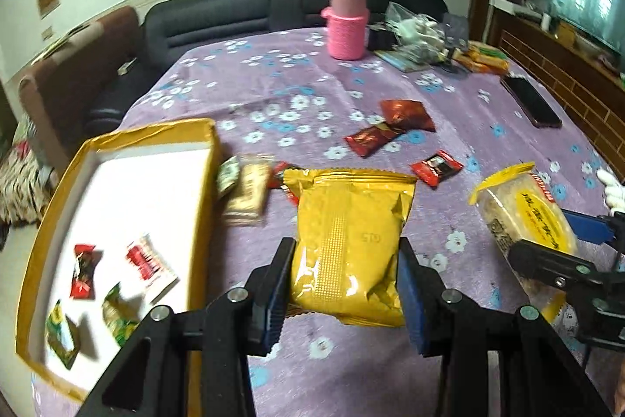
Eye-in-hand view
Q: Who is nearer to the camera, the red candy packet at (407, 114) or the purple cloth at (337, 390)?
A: The purple cloth, it seems.
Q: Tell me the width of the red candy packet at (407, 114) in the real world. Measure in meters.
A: Around 0.039 meters, I'd say.
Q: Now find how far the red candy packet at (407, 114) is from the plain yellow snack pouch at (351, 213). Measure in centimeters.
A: It comes to 25.0 centimeters.
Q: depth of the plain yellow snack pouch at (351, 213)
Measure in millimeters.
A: Approximately 111 millimeters.
